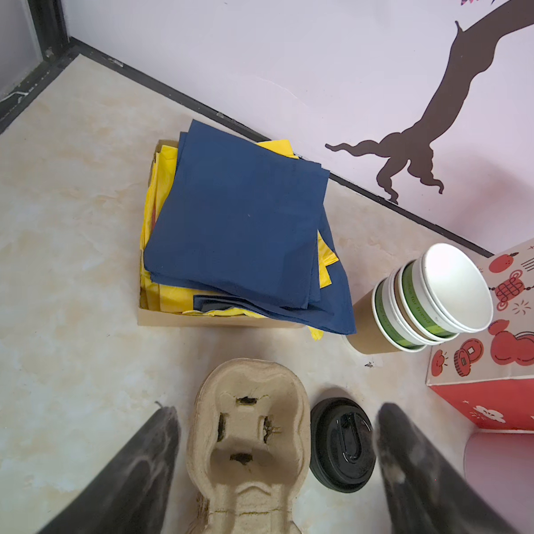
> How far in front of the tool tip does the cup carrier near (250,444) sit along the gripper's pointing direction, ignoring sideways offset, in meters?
About 0.120 m.
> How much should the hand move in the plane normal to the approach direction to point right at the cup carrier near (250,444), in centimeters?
Left 2.2 cm, down 19.7 cm.
